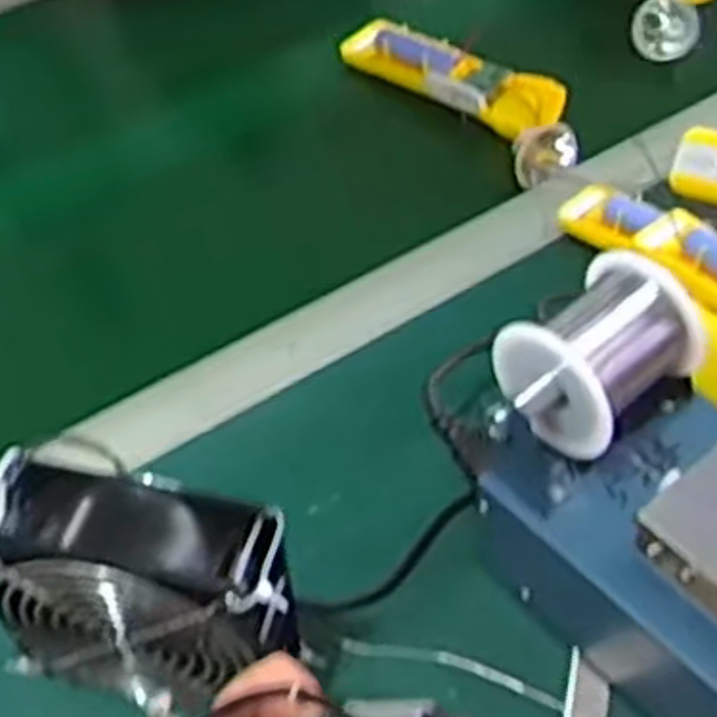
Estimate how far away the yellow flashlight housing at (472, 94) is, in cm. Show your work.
Edges: (371, 20), (575, 165)
Real span ≈ 17.4 cm
Span in the image = sqrt((575 - 371)^2 + (165 - 20)^2) = 250 px
Focal length ≈ 1210 px
Distance from the camera = focal length * real span / span in the image = 1210 * 17.4 / 250 = 84.2 cm
